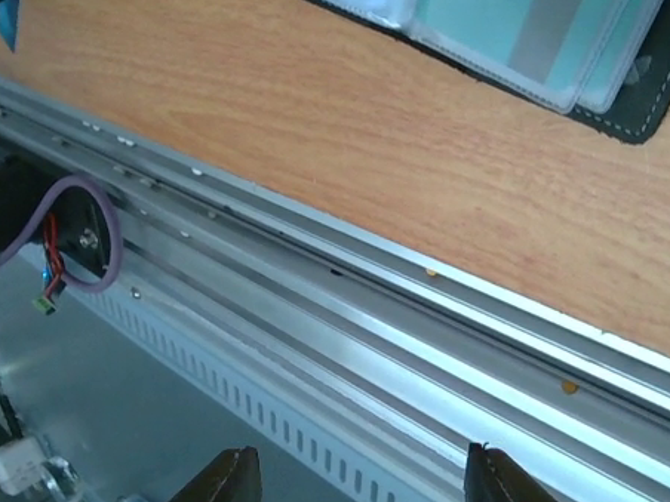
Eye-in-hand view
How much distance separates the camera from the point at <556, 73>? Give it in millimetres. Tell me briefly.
Roughly 159 millimetres from the viewpoint.

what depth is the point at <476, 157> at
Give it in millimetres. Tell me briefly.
199 millimetres.

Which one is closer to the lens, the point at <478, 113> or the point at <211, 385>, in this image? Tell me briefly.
That's the point at <478, 113>.

